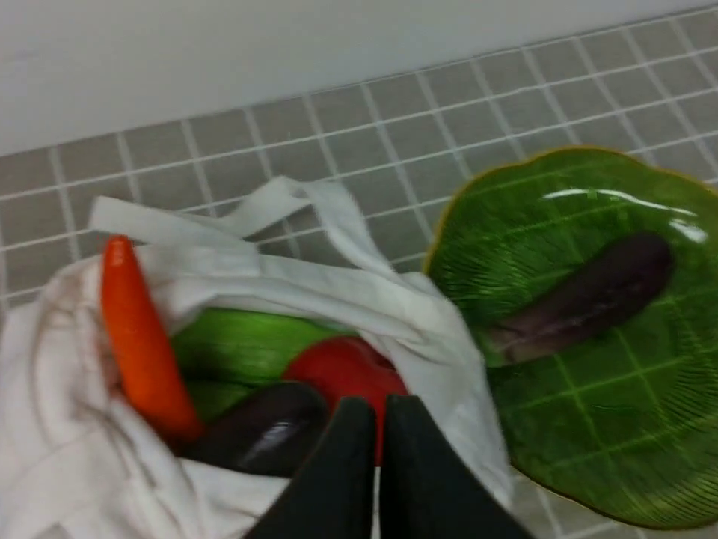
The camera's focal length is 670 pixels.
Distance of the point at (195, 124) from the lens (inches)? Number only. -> 19.7
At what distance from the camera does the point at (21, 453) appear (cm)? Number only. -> 28.9
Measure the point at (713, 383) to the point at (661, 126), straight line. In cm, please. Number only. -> 21.6
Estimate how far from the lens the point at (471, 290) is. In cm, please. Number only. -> 43.9
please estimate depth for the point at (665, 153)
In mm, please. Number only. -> 528
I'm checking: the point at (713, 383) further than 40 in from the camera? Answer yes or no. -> no
